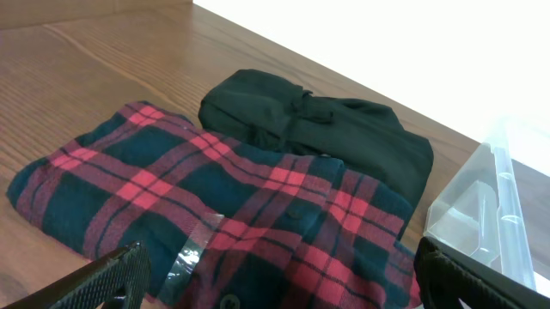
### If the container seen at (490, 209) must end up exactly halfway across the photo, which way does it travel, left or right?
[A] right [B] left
[B] left

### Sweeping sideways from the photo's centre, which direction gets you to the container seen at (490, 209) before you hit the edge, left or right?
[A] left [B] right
[B] right

